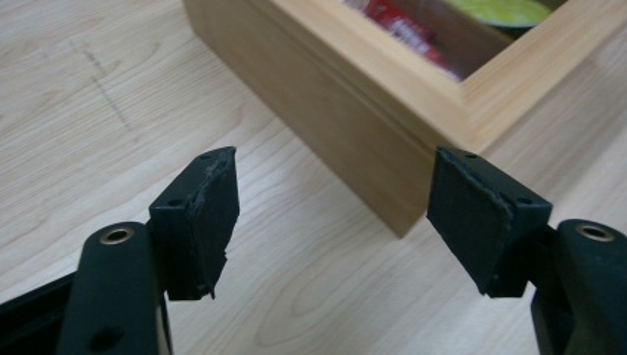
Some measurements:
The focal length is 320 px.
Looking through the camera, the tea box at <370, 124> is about 0.138 m away.
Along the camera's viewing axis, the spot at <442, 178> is 0.094 m out.
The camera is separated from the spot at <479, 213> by 0.078 m.
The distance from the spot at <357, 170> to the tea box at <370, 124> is 0.040 m.
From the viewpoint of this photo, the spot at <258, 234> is 0.180 m away.
